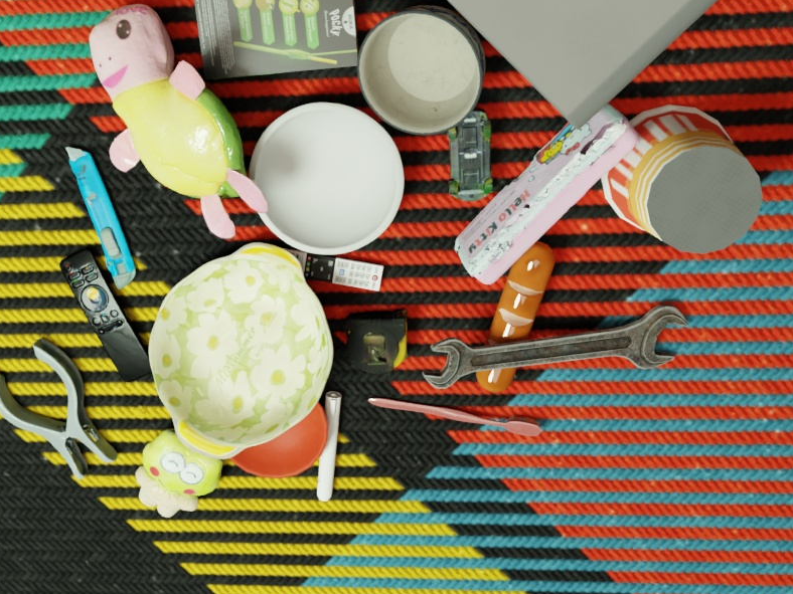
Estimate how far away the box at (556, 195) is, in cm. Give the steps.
Edge pixels: (465, 267), (622, 113)
Real span ≈ 20.7 cm
Apparent span = sqrt((622 - 465)^2 + (267 - 113)^2) = 220 px
Focal length ≈ 920 px
Depth = focal length * real span / apparent span = 920 * 20.7 / 220 = 86.6 cm
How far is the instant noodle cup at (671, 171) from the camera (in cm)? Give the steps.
Edge pixels: (630, 124), (762, 198)
Real span ≈ 13.6 cm
Apparent span = sqrt((762 - 630)^2 + (198 - 124)^2) = 151 px
Depth = focal length * real span / apparent span = 920 * 13.6 / 151 = 82.9 cm
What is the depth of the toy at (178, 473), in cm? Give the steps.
Edge pixels: (145, 445), (216, 488)
Real span ≈ 9.2 cm
Apparent span = sqrt((216 - 145)^2 + (488 - 445)^2) = 83 px
Depth = focal length * real span / apparent span = 920 * 9.2 / 83 = 102.0 cm
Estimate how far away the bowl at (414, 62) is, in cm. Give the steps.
Edge pixels: (421, 6), (421, 135)
Real span ≈ 11.8 cm
Apparent span = 135 - 6 = 129 px
Depth = focal length * real span / apparent span = 920 * 11.8 / 129 = 84.2 cm
